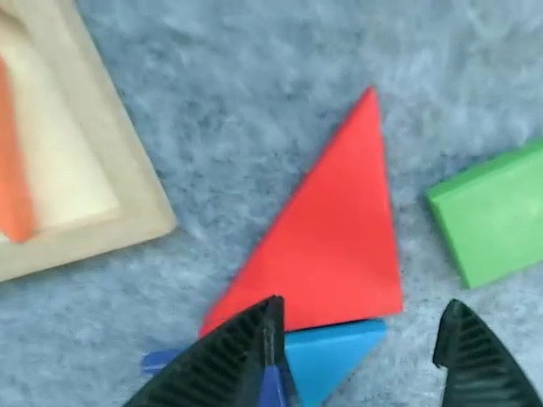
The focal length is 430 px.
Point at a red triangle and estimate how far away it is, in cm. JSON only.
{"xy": [328, 239], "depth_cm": 12.3}
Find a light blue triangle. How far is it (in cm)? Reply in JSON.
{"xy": [323, 357], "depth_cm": 13.9}
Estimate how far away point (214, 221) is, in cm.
12.6
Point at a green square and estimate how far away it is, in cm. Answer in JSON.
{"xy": [504, 212], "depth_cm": 11.6}
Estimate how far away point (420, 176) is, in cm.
12.0
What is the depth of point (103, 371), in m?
0.153
